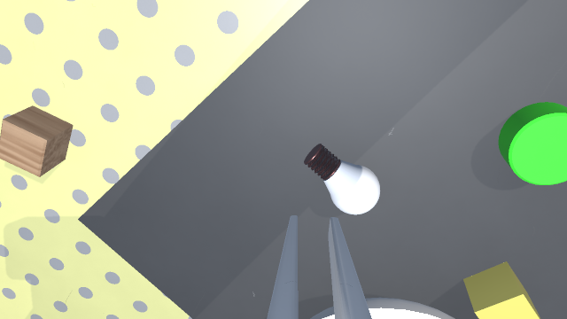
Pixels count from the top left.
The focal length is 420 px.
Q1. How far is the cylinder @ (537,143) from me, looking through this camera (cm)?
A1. 23.2 cm

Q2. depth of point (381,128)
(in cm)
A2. 26.5 cm

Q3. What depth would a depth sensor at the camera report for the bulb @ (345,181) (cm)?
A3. 25.5 cm

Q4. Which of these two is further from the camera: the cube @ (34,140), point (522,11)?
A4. The cube @ (34,140)

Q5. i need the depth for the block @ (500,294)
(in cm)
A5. 27.4 cm

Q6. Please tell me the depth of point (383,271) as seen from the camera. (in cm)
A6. 31.2 cm

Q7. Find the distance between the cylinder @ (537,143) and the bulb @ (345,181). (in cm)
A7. 10.8 cm

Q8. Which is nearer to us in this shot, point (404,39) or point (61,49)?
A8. Point (404,39)

